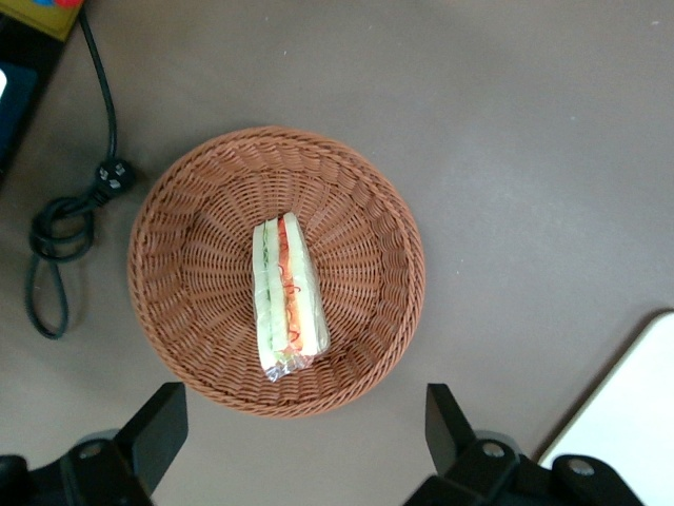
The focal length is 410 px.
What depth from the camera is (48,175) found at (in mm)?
436

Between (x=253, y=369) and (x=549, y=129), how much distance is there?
1.338ft

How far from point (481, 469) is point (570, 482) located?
0.019 m

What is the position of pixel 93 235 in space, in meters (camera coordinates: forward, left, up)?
(0.448, 0.272, 0.025)

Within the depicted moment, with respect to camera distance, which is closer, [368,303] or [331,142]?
[331,142]

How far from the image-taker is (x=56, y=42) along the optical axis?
0.388 metres

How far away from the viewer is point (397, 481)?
0.510 metres

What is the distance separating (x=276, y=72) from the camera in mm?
412

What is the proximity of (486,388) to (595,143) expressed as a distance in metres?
0.294

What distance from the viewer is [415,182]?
0.433m

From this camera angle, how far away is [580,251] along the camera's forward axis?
44.6cm

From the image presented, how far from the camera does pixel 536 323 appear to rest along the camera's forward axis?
0.464m

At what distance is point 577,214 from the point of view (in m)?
0.437

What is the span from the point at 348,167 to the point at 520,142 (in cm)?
19.1

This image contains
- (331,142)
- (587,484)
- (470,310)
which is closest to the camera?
(587,484)

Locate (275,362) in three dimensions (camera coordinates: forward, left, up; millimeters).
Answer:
(335, 53, -85)

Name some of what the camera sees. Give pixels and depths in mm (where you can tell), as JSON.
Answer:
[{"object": "cream tray", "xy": [633, 411], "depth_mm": 481}, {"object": "coiled cable", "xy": [63, 232]}, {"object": "sandwich", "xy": [286, 295], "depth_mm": 359}, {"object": "round reddish-brown basket", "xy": [190, 211], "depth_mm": 422}]
